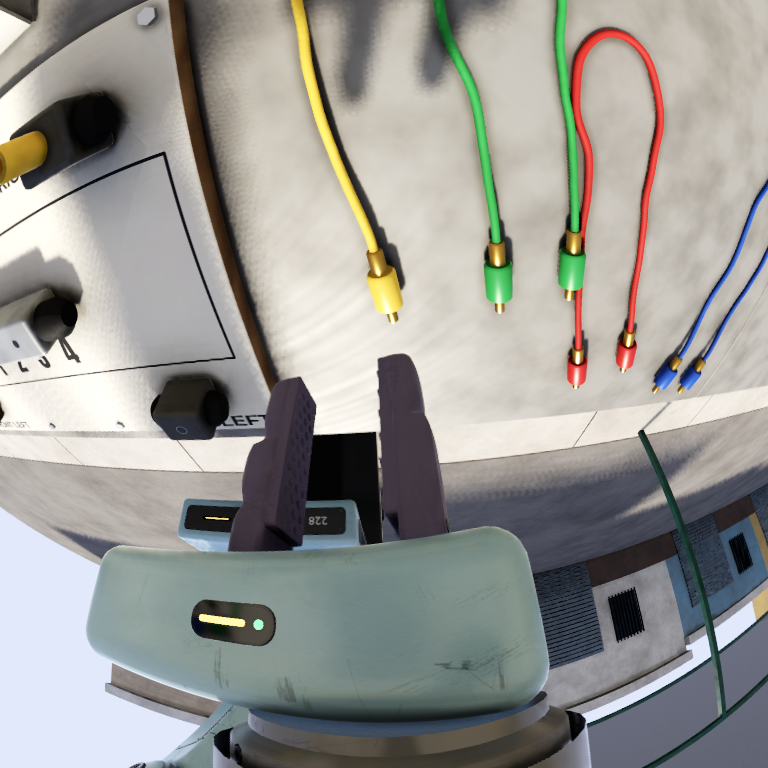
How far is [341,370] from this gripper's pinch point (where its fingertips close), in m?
0.143

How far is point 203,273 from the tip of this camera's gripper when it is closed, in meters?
0.125

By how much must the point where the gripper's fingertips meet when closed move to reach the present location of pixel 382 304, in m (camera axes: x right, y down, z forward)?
(0.000, -0.043, 0.078)

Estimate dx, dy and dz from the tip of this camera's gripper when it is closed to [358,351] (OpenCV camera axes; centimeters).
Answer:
(-1.7, -2.0, 12.6)

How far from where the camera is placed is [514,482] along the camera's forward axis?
243.5 centimetres

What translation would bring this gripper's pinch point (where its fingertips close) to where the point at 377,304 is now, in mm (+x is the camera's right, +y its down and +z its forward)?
(-3, -43, 80)

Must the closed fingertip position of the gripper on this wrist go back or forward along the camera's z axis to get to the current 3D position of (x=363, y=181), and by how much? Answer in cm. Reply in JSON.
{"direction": "forward", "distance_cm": 3.8}

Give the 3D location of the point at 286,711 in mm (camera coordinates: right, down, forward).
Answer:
(-16, 54, 38)

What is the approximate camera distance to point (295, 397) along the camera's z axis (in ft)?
0.360

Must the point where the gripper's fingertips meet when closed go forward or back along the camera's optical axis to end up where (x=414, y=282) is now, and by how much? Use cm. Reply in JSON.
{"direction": "forward", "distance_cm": 8.6}

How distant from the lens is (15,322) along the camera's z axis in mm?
129

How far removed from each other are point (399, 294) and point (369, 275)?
0.021 m

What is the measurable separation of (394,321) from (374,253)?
0.049 metres

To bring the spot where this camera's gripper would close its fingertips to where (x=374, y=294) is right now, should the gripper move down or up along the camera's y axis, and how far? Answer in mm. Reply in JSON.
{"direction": "up", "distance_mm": 48}

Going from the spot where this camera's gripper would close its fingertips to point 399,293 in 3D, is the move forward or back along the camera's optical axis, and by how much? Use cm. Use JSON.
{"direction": "forward", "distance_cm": 7.8}

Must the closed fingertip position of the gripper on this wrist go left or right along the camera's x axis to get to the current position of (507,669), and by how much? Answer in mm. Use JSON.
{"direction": "right", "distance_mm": 18}

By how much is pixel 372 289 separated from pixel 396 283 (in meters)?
0.014

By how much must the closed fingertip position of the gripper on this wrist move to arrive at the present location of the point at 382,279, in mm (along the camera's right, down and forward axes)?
(0, -54, 65)

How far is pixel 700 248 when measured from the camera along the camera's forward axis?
176mm

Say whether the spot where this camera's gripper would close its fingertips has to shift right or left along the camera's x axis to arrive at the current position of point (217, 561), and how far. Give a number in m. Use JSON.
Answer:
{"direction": "left", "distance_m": 0.033}
